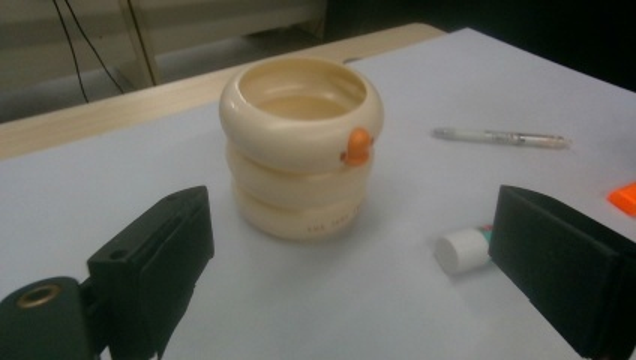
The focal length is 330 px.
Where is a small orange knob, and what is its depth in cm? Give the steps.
Position in the image: (354, 156)
Edge pixels: (350, 165), (365, 131)
Apparent span = √((365 - 350)² + (165 - 131)²) = 37 px
True span ≈ 2.1 cm
Depth = focal length × true span / apparent span = 330 × 2.1 / 37 = 18.7 cm
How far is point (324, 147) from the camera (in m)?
0.174
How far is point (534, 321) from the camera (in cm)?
20.6
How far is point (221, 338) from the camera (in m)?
0.186
